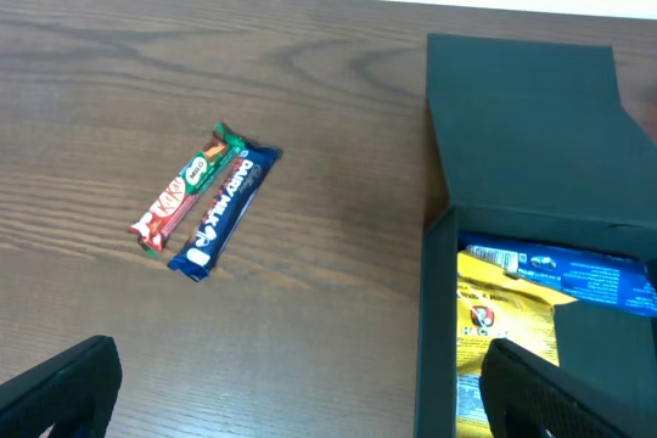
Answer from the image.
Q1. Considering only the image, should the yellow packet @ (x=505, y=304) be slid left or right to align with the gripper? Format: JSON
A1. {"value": "left"}

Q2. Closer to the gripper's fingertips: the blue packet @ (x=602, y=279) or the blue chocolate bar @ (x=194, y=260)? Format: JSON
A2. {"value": "blue chocolate bar"}

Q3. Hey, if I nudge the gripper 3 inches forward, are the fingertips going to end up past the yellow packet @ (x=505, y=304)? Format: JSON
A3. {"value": false}

